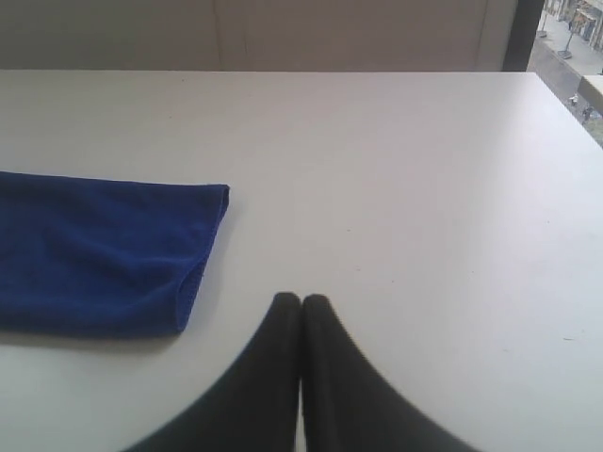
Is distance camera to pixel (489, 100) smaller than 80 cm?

yes

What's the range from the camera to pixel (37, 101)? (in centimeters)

Around 65.2 cm.

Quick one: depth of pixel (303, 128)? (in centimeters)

Depth: 55.3 cm.

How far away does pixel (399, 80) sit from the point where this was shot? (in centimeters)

The depth is 66.9 cm.

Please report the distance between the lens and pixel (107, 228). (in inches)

15.3 in, roughly.

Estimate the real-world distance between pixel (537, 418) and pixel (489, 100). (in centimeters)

44.3 cm or so.

